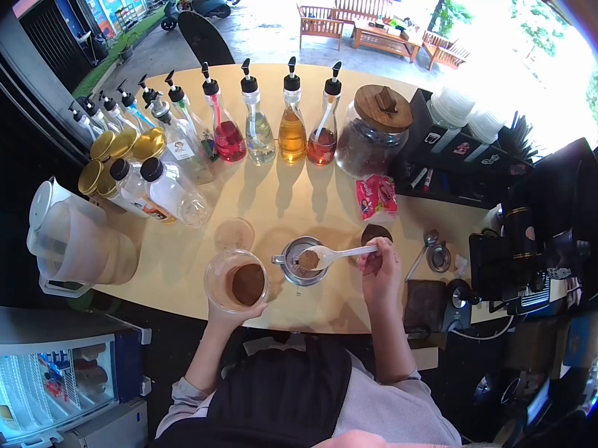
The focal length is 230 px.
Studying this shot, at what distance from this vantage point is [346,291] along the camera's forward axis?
0.494 meters

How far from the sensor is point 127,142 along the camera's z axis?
0.390 metres

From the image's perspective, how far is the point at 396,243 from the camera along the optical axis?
53.0 cm

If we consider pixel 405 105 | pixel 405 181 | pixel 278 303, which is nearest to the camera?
pixel 405 105

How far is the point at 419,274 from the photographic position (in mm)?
498

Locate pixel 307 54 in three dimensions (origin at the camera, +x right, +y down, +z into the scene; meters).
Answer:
(0.161, -2.394, 2.586)

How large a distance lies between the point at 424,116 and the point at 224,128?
44.2cm

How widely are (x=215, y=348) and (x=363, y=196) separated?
1.543ft

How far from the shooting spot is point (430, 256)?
1.722 feet

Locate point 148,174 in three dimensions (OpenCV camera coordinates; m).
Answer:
(-0.239, -0.082, 0.305)

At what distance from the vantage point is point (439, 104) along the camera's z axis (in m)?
0.341

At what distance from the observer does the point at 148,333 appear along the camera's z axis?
1245 mm

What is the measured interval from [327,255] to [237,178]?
332 millimetres

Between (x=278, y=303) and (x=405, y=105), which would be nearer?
(x=405, y=105)

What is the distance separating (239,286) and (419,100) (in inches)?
21.39

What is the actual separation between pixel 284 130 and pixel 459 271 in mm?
566

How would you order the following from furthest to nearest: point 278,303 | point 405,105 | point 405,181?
1. point 405,181
2. point 278,303
3. point 405,105

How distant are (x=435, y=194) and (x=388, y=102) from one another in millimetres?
321

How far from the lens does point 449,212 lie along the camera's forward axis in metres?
0.558

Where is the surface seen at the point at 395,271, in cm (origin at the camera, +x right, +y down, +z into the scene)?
(15.8, 7.5, 34.4)

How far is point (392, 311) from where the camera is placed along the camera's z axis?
1.122 feet

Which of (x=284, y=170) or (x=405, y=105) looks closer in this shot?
(x=405, y=105)

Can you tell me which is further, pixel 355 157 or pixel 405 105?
pixel 355 157
